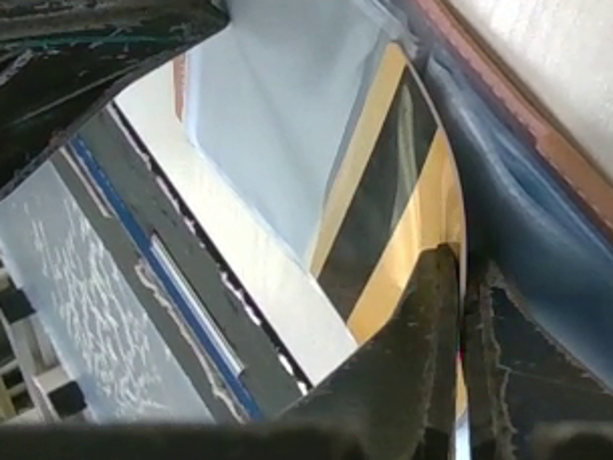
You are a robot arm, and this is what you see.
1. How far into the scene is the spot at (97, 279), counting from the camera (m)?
Its depth is about 0.497 m.
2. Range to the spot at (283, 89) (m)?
Estimated at 0.183 m.
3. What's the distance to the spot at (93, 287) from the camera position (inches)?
Close to 20.8 in.
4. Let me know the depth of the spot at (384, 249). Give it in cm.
Close to 17.4 cm.
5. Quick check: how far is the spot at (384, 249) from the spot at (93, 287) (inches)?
About 14.9 in.
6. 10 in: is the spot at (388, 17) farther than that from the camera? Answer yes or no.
No.
